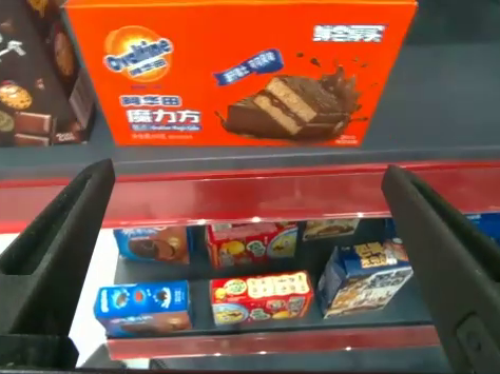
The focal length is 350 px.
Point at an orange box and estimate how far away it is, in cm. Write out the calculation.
Location: (226, 73)
Endpoints: (89, 73), (388, 73)
Span in pixels = 388 - 89 = 299 px
Physical span ~ 16.7 cm
Distance from the camera = focal length * physical span / span in pixels = 350 * 16.7 / 299 = 19.5 cm
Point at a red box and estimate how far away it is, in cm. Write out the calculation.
Location: (261, 298)
Endpoints: (212, 302), (313, 292)
Span in pixels = sqrt((313 - 212)**2 + (302 - 292)**2) = 101 px
Physical span ~ 14.2 cm
Distance from the camera = focal length * physical span / span in pixels = 350 * 14.2 / 101 = 49.2 cm
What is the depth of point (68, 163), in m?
0.229
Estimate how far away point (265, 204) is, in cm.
23.6
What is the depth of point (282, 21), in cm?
16.9
